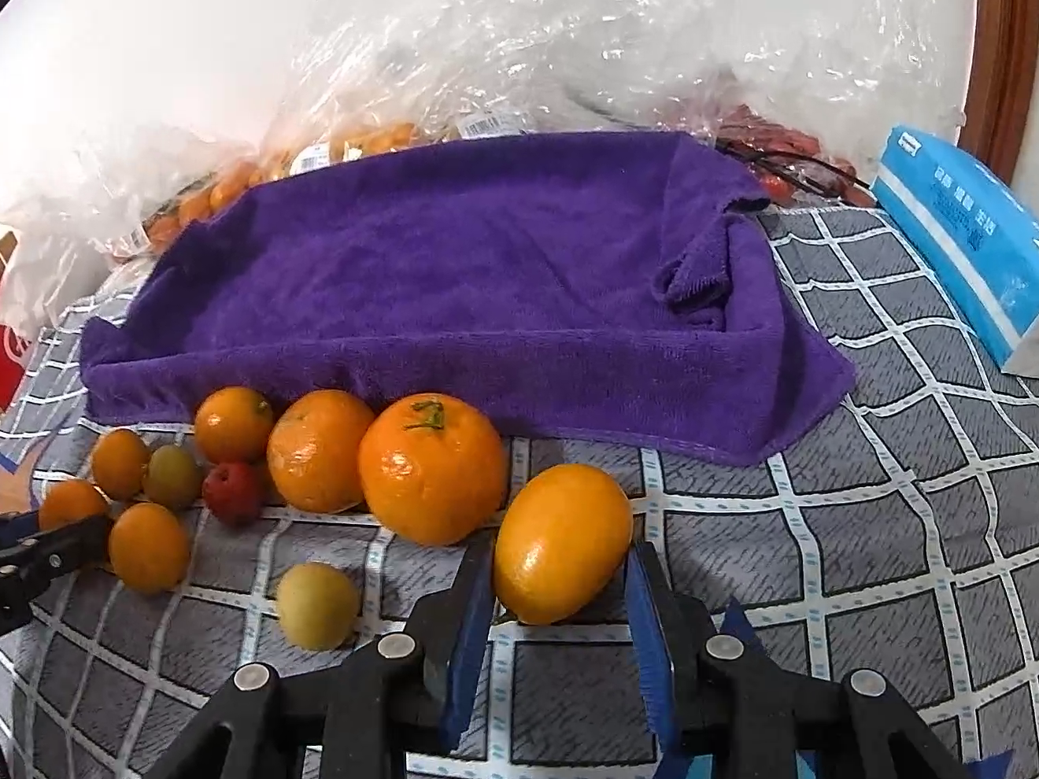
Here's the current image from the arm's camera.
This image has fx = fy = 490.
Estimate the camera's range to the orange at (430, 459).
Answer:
12.3 centimetres
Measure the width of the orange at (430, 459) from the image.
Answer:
4.2 centimetres
